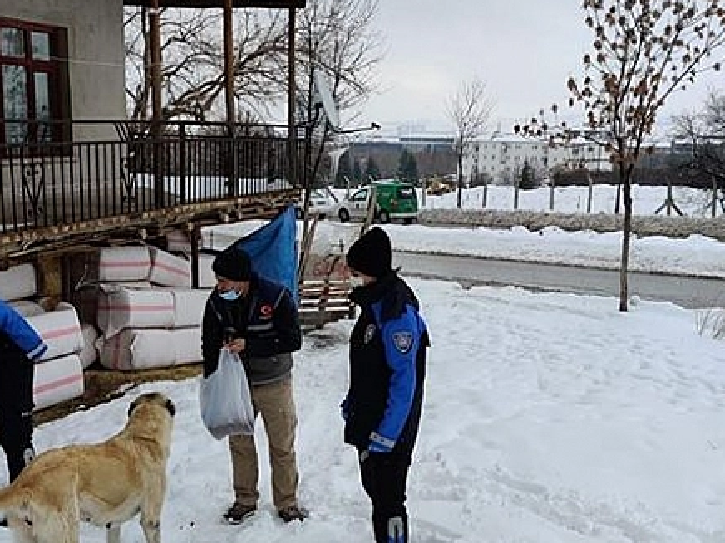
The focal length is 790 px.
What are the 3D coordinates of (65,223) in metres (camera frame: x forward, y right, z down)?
(7.26, -2.83, -0.46)

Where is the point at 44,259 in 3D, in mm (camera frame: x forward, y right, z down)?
(8256, -3464, -131)

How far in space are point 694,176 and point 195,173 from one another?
108 ft

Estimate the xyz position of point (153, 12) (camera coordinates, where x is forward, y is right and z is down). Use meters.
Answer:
(9.80, -2.64, -3.28)

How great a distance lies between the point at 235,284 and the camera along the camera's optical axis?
4.48 meters

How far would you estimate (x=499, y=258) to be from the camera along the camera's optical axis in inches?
933

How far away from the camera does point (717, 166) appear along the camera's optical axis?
3509cm

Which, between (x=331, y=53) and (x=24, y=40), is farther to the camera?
(x=331, y=53)

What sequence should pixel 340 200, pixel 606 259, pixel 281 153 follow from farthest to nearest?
pixel 340 200 → pixel 606 259 → pixel 281 153

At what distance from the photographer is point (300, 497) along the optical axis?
16.9 ft

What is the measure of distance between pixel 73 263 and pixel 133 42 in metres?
14.6

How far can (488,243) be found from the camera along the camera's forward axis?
26.0 m

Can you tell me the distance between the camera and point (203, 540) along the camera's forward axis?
4.49 metres

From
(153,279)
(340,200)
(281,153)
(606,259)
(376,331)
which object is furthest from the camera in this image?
(340,200)

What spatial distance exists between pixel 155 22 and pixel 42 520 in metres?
8.01

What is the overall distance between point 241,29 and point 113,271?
1535 centimetres

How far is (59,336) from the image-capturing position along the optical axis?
7.39m

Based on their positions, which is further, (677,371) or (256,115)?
(256,115)

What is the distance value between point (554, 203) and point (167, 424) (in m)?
37.8

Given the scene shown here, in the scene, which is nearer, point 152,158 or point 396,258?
point 152,158

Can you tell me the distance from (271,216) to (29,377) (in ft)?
23.8

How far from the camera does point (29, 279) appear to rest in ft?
26.2

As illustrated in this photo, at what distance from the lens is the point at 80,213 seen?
25.8 feet
